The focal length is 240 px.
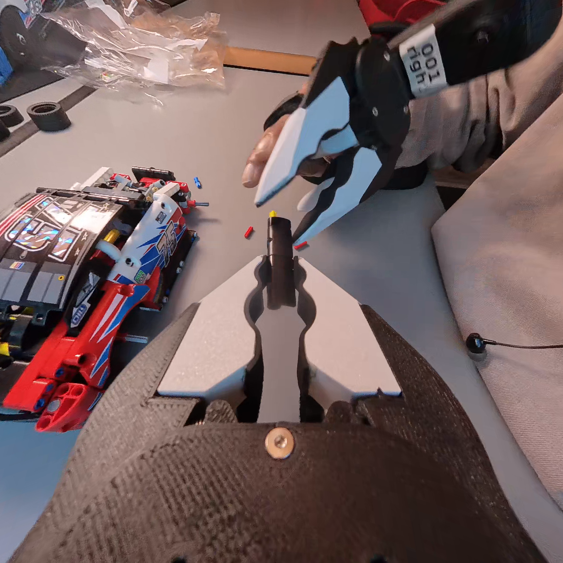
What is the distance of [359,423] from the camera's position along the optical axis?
0.204ft

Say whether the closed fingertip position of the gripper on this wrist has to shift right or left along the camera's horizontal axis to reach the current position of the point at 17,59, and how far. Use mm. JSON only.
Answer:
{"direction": "left", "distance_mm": 431}

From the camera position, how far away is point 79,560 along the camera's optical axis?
0.036 metres

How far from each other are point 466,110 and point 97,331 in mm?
426

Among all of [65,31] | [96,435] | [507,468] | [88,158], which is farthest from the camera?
[65,31]

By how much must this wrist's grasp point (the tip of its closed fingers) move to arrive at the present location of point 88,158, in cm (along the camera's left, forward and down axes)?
(26.0, 16.6, -15.1)

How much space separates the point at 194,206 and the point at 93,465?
24.9 cm

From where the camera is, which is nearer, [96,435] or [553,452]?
[96,435]

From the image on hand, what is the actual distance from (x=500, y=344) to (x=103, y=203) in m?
0.316

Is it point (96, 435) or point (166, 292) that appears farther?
point (166, 292)

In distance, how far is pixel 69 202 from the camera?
171 mm

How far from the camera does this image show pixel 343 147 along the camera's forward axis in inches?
7.36

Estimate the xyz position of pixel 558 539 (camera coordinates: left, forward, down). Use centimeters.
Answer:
(-16.3, 13.9, 15.2)

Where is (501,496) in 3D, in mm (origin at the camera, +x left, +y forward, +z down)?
(-43, 47, 42)

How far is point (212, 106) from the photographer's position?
1.405 ft

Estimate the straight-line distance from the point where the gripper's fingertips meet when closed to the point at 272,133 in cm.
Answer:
9.4

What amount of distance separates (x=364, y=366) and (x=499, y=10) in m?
0.195

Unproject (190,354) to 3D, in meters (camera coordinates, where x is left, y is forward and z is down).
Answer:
(0.028, 0.074, 0.023)

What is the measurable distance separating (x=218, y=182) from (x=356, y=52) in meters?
0.200

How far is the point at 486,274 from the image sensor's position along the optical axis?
203mm

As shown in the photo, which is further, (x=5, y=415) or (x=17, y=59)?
(x=17, y=59)

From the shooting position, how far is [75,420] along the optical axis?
133 mm

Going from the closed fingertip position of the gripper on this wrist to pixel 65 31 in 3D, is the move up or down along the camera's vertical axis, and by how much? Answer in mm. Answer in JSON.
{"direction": "up", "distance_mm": 434}

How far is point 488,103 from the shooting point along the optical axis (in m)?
0.277

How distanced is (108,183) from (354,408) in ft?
1.006

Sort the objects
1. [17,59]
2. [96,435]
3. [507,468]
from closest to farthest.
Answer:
[96,435] < [507,468] < [17,59]

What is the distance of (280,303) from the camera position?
0.125 m
